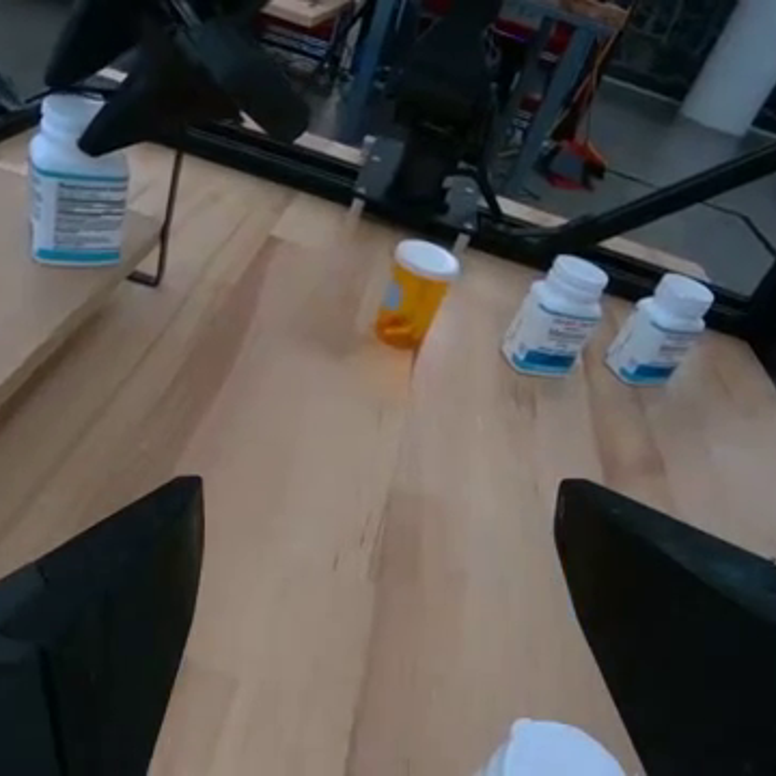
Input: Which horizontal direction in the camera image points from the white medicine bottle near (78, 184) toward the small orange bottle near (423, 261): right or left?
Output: Right.
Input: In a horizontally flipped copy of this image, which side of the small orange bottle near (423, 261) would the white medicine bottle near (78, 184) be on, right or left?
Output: Right.
